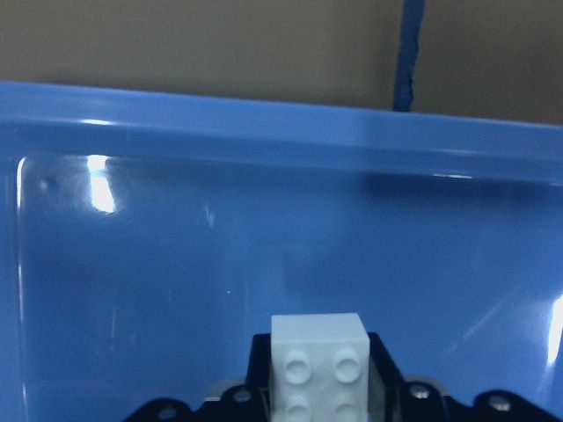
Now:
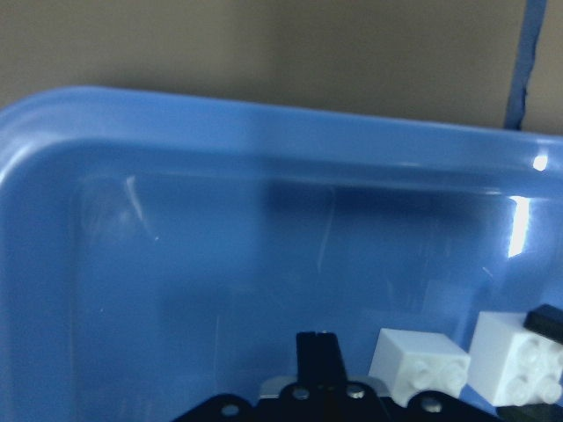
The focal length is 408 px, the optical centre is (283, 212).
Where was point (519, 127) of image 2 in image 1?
[408, 111]
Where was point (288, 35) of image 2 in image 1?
[185, 39]
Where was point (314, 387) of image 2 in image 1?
on the gripper
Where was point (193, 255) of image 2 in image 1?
[113, 218]
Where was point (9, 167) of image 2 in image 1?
out of view
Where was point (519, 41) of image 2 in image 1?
[400, 34]
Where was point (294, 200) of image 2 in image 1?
[196, 175]
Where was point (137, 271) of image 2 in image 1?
[69, 230]
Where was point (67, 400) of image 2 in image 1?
[15, 330]
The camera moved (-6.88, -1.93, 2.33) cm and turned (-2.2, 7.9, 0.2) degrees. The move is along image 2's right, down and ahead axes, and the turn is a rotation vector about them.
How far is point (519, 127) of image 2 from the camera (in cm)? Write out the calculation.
In image 1: (408, 111)
Lens distortion: small
Corrected for the turn = (408, 111) rotated by (2.2, -7.9, -0.2) degrees = (349, 97)
Parallax in x = 349 - 519 = -170 px
Pixels from centre = 349 - 283 = 66 px
Depth = (focal length × move right - pixels from centre × move ahead) / parallax = (408 × (-6.88) - 66 × 2.33) / (-170) = (-2807.04 - 153.78) / (-170) = -2960.82 / (-170) = 17.4 cm
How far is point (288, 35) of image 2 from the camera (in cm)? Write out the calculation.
In image 1: (185, 39)
Lens distortion: small
Corrected for the turn = (185, 39) rotated by (2.2, -7.9, -0.2) degrees = (120, 12)
Parallax in x = 120 - 288 = -168 px
Pixels from centre = 120 - 283 = -163 px
Depth = (focal length × move right - pixels from centre × move ahead) / parallax = (408 × (-6.88) - (-163) × 2.33) / (-168) = (-2807.04 - (-379.79)) / (-168) = -2427.25 / (-168) = 14.4 cm
